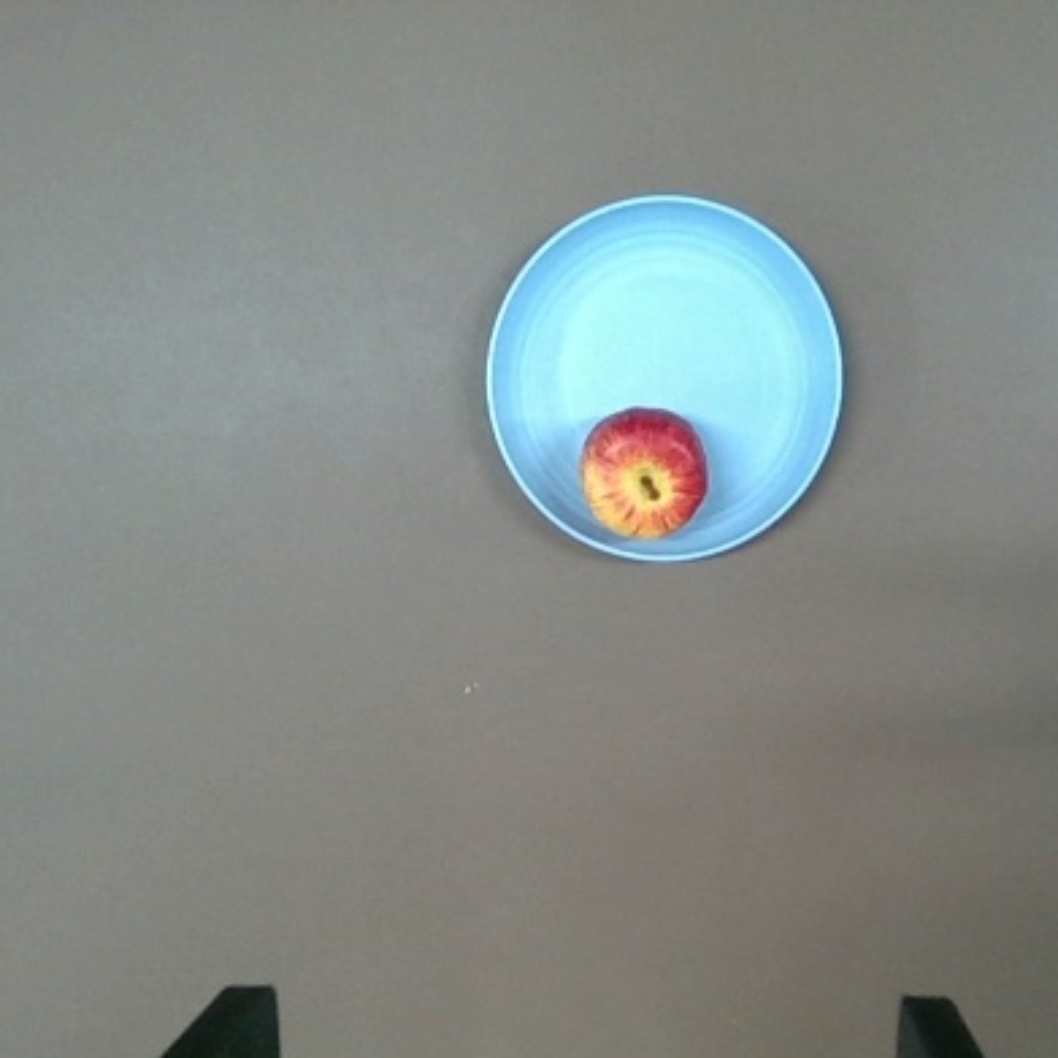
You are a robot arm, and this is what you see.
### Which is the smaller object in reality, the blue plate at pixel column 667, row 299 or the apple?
The apple.

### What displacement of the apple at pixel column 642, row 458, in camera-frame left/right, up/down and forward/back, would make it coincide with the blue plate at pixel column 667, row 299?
1.3 cm right, 9.8 cm up, 3.9 cm forward.

